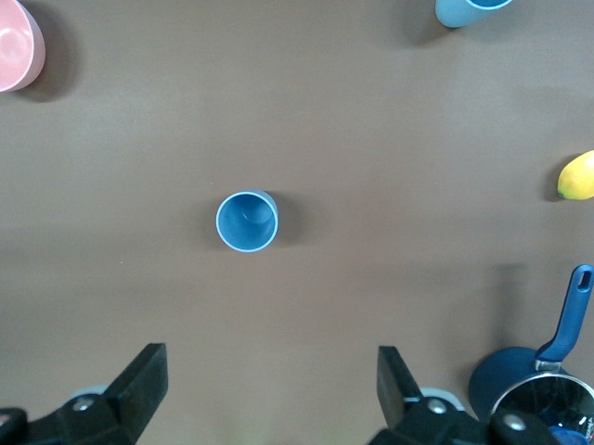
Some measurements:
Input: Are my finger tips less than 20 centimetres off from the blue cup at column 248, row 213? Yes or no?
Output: No
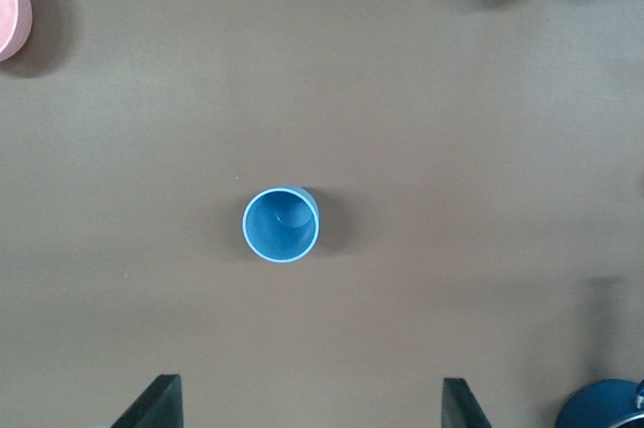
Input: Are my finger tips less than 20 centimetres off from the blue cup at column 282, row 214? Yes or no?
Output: No
